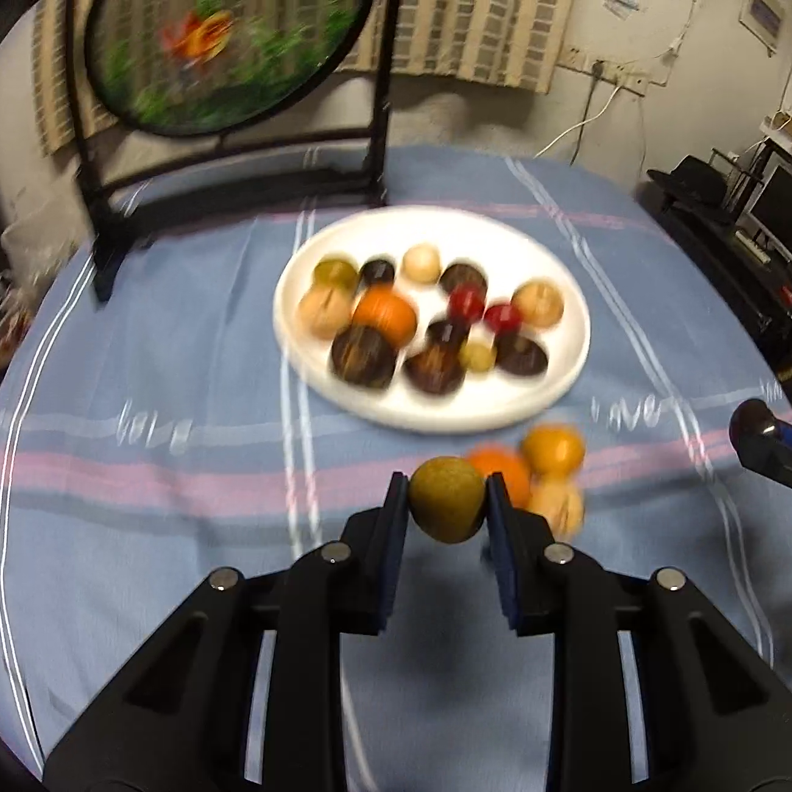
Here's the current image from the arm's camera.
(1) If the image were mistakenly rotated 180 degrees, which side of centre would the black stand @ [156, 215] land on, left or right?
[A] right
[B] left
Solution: [A]
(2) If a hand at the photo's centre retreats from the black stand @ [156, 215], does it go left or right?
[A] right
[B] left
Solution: [A]
